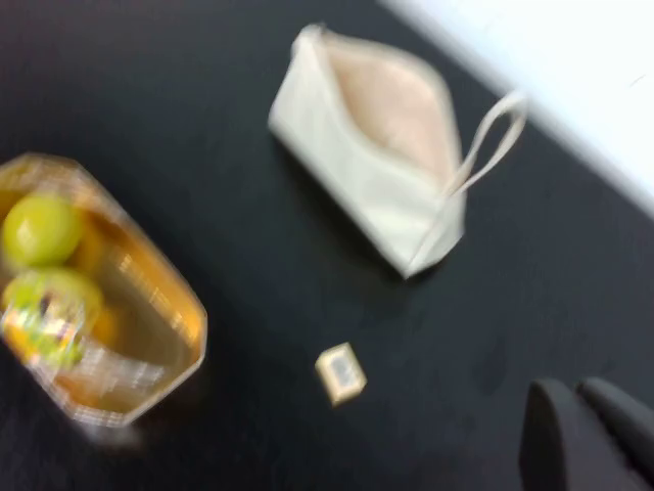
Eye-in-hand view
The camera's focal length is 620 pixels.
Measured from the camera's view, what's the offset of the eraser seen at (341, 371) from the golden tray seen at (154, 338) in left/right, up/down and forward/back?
13.0 cm to the right; 2.8 cm down; 2.4 cm forward
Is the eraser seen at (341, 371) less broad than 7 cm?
yes
